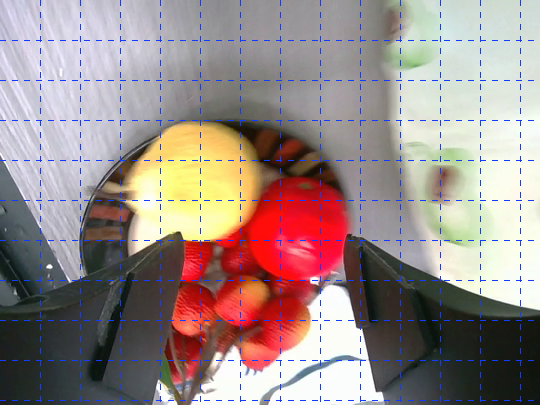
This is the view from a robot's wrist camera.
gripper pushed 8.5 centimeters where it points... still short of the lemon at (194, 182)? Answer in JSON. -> {"result": false}
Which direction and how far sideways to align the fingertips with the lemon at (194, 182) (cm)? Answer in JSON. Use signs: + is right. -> {"right_cm": -4}
